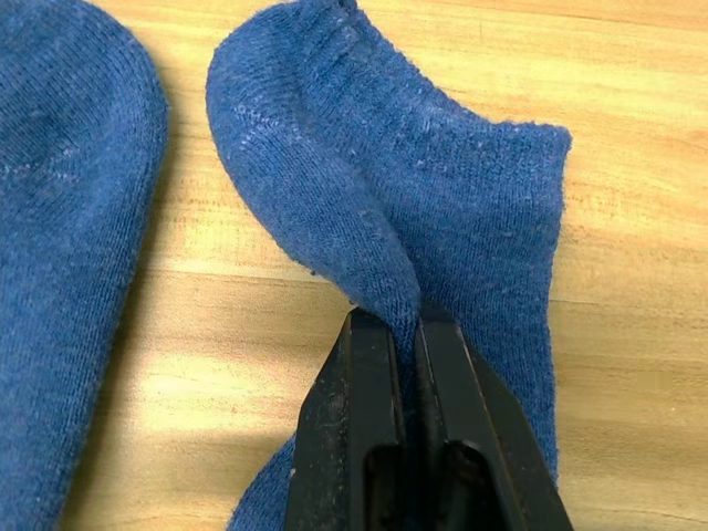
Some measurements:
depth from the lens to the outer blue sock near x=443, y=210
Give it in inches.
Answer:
4.1 in
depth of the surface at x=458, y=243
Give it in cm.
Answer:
10.2 cm
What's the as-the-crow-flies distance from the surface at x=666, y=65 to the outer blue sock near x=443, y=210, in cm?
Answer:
9.7 cm
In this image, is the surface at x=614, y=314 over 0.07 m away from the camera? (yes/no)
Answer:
yes
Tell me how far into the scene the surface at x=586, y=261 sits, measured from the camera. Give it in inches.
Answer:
4.7 in
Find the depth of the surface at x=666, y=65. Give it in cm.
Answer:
13.5 cm
